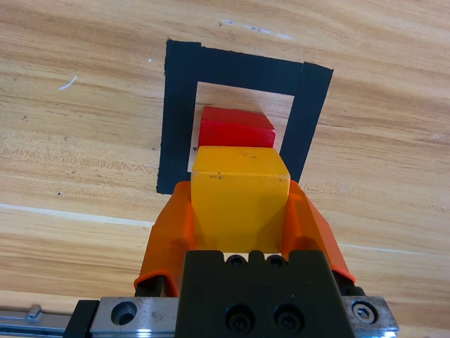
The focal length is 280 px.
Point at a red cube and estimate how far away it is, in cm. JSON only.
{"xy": [235, 127], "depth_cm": 14.3}
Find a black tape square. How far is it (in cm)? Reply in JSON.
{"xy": [181, 120], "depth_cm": 18.1}
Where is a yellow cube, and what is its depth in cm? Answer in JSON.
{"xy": [240, 191], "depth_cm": 11.3}
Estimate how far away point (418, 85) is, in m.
0.17
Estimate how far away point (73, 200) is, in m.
0.20
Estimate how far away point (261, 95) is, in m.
0.18
